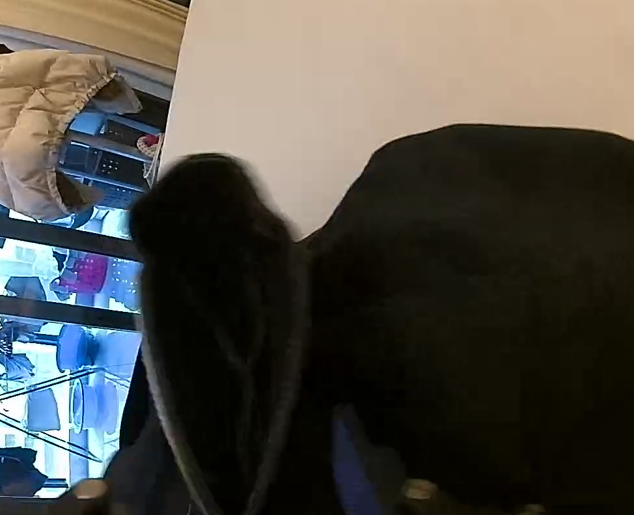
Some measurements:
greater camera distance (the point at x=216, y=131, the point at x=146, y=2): The point at x=146, y=2
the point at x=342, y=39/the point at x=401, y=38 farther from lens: The point at x=342, y=39
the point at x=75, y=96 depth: 91.8 cm
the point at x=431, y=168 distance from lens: 16.5 cm
